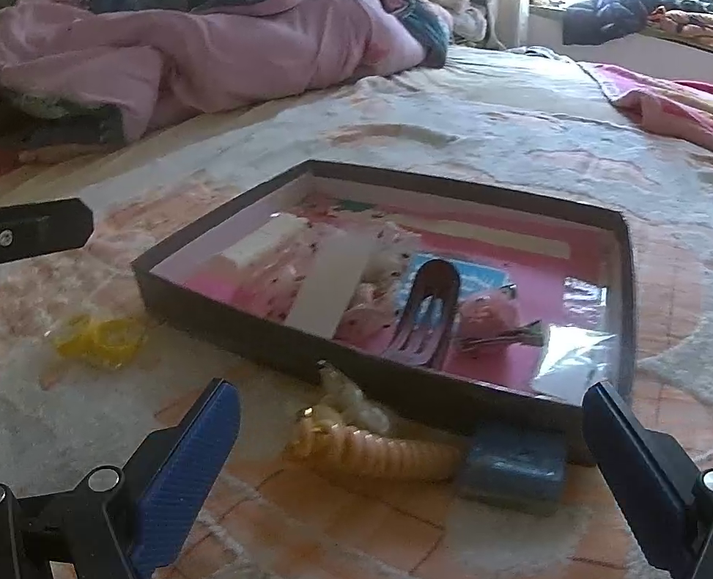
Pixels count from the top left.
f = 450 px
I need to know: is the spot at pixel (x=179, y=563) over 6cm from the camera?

yep

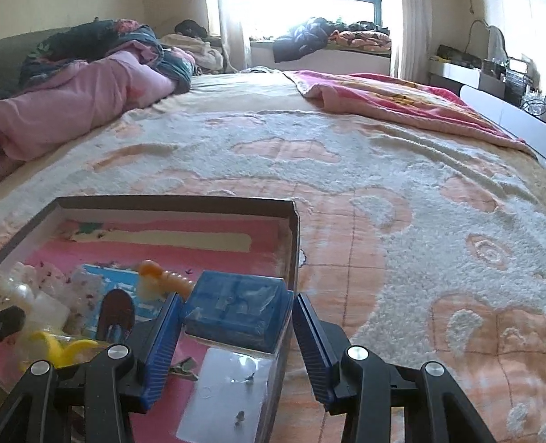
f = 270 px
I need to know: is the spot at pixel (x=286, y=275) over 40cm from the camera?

nope

